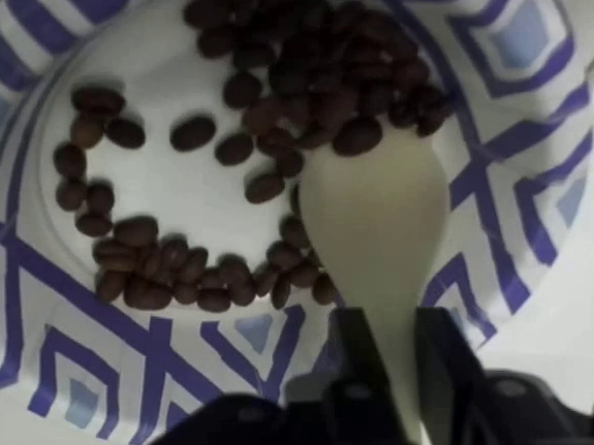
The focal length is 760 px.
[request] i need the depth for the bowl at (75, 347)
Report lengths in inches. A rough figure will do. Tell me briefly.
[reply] The depth of the bowl at (75, 347) is 8 in.
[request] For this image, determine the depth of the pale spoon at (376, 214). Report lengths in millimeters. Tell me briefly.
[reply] In this image, the depth of the pale spoon at (376, 214) is roughly 186 mm.
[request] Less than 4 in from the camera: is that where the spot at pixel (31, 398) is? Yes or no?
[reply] no
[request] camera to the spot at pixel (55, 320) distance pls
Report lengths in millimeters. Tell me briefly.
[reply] The camera sees the spot at pixel (55, 320) at a depth of 198 mm.
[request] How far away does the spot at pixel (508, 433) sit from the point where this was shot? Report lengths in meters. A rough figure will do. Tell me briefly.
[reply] From where the picture was taken, the spot at pixel (508, 433) is about 0.11 m away.
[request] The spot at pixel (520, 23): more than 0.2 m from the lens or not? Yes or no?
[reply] no
